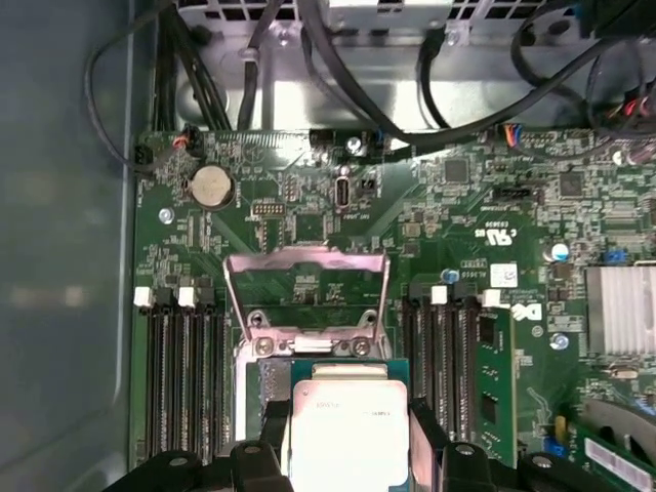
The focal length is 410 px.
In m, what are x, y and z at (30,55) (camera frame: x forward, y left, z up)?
(0.137, 0.101, 0.066)

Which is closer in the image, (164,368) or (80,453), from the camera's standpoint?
(80,453)

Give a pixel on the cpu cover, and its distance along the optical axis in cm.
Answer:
(306, 262), 20.2 cm

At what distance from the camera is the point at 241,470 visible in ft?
0.316

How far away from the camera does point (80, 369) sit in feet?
0.539

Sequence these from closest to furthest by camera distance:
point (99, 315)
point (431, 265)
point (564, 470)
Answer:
point (564, 470) < point (99, 315) < point (431, 265)

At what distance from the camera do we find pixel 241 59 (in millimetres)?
227

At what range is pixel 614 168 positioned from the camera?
205 mm

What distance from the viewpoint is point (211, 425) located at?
196 millimetres

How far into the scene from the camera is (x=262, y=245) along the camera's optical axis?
204 mm

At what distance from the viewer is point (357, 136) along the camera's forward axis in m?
0.207

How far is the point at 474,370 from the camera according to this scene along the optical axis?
19.2 cm

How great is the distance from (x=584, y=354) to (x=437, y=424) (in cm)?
11.5

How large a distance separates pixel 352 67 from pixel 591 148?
132mm

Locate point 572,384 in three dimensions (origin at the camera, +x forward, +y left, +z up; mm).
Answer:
(197, -120, -66)

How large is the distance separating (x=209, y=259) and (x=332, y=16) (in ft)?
0.406

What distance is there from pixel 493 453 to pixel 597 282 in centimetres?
9.5

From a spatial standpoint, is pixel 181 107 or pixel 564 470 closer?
pixel 564 470
